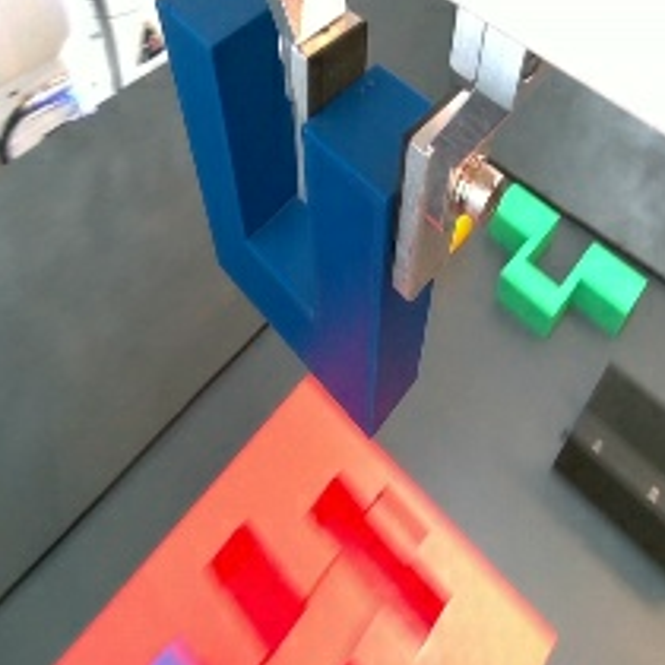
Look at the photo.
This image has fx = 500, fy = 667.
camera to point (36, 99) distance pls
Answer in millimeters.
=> Looking through the camera, point (36, 99) is about 606 millimeters away.
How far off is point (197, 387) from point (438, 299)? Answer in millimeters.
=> From point (438, 299) to point (197, 387) it is 253 millimeters.
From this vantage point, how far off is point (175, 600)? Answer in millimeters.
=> From the lens, point (175, 600) is about 335 millimeters away.
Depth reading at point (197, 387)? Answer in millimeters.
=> Point (197, 387) lies at roughly 463 millimeters from the camera.
